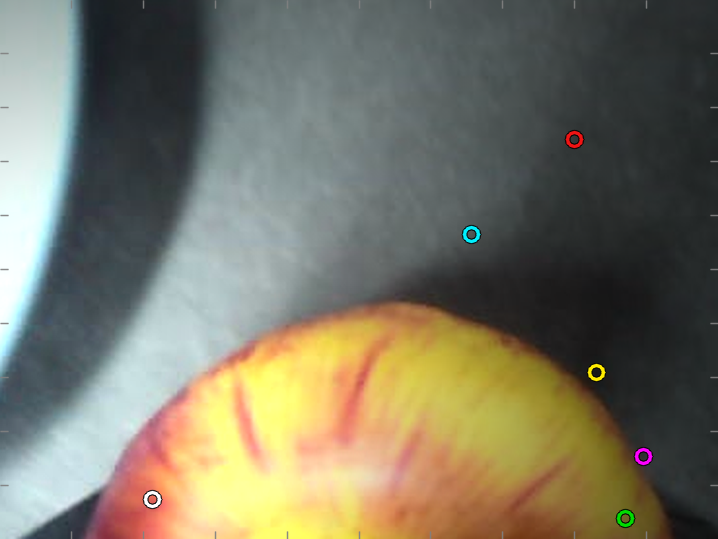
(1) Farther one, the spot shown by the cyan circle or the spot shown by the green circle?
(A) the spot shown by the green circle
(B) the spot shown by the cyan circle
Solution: B
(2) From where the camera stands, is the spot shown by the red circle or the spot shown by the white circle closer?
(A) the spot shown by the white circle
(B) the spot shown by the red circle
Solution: A
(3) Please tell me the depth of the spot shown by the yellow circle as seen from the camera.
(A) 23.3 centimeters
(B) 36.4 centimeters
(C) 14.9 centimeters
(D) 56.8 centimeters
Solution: C
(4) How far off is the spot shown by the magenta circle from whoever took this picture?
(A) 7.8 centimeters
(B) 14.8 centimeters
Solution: B
